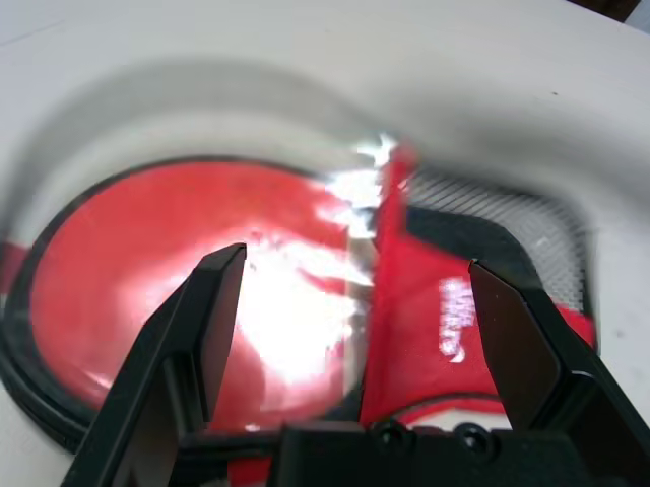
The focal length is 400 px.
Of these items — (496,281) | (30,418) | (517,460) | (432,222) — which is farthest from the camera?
(432,222)

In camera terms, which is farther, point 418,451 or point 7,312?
point 7,312

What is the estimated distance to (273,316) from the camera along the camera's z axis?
0.702 feet

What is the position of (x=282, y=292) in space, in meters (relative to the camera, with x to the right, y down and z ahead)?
(-0.023, 0.026, 0.222)

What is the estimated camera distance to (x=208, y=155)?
0.267 metres

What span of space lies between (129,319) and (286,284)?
82mm

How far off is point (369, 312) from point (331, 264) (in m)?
0.036

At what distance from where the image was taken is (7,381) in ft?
0.596

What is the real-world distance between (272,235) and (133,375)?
0.172 meters

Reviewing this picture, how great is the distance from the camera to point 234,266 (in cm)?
11.2

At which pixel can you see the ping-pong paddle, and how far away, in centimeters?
[152, 254], 22.1 centimeters

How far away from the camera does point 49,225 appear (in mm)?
224

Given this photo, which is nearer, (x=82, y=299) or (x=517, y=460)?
(x=517, y=460)

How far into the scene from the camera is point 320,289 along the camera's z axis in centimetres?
22.6

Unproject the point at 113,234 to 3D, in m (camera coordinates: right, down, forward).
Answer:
(-0.119, -0.006, 0.224)

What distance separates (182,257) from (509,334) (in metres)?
0.176

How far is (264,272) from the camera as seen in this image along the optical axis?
22.7cm

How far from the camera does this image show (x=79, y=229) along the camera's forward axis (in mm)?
224
